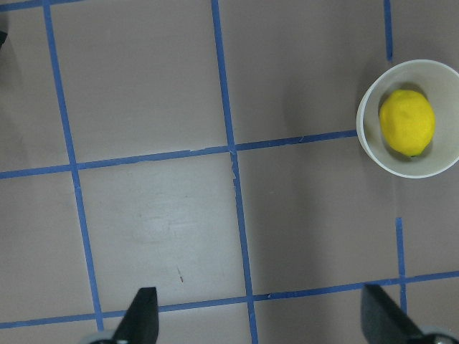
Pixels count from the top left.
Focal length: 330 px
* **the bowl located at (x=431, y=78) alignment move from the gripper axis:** 25 cm to the right / 15 cm up.
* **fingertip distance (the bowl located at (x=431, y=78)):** 43 cm.
